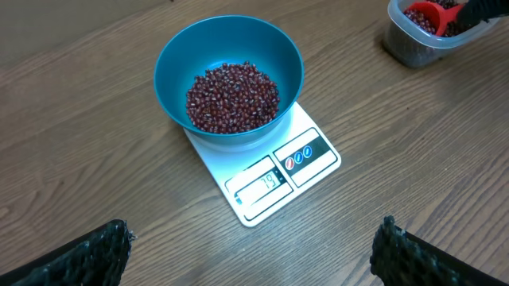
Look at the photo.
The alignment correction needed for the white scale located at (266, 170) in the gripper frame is 0.014 m right and 0.102 m down.
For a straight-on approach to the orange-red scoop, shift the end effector 0.261 m right and 0.075 m up.
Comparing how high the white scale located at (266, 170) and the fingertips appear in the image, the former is higher.
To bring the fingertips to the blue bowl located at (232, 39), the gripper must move 0.030 m left, 0.046 m up and 0.301 m forward.
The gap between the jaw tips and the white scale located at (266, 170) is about 0.233 m.
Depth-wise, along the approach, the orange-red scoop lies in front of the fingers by 0.332 m.
